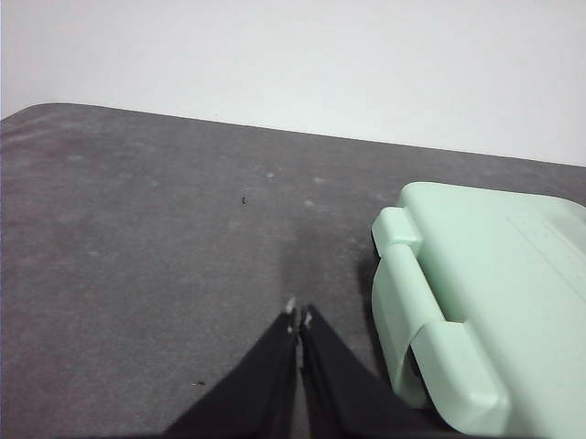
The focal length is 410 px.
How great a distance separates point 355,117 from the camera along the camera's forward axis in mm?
704

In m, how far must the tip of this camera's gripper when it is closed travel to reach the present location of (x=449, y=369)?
0.100

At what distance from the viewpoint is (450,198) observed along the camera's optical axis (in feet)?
1.079

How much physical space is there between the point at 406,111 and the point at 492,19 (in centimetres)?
17.8

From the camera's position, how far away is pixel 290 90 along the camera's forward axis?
2.216ft

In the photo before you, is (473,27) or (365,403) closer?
(365,403)

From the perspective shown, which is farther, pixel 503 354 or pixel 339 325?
pixel 339 325

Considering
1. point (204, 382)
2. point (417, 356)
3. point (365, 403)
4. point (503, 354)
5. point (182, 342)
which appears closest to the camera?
point (365, 403)

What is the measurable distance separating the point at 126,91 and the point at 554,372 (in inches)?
26.66

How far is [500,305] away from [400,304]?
0.052 meters

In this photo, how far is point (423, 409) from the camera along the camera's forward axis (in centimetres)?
23.6

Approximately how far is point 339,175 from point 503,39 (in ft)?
1.147

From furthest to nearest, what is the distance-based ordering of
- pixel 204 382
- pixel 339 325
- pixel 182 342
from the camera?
pixel 339 325
pixel 182 342
pixel 204 382

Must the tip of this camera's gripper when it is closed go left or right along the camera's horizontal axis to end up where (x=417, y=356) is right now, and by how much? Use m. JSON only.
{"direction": "right", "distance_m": 0.059}

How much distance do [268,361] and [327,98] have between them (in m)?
0.643

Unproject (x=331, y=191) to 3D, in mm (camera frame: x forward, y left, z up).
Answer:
(518, -40, 36)

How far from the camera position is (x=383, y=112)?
0.701 metres

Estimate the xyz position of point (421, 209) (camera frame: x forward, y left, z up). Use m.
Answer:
(0.309, -0.090, 0.008)

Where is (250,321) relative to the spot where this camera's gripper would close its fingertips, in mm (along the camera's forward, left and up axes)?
(180, 37, -44)

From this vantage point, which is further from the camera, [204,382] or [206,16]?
[206,16]

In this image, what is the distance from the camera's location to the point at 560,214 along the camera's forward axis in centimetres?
33.0

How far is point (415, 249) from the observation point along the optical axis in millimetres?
282

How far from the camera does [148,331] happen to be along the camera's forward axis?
11.08 inches

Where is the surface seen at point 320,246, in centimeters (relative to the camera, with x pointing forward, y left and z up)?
(40.5, -2.0, -2.6)

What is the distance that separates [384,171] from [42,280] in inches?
17.49

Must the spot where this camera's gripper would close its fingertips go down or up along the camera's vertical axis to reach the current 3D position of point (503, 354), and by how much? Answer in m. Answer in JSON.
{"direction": "down", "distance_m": 0.031}

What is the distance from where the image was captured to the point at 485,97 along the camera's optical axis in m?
0.695
